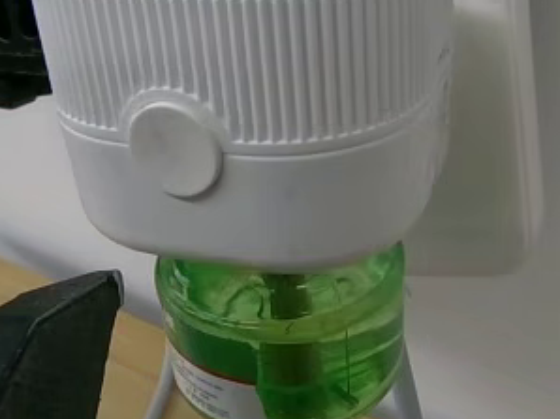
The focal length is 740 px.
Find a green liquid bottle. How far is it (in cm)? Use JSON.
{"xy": [280, 356], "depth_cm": 11.6}
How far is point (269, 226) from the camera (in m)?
0.09
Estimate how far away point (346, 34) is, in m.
0.08
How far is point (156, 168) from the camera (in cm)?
8.9
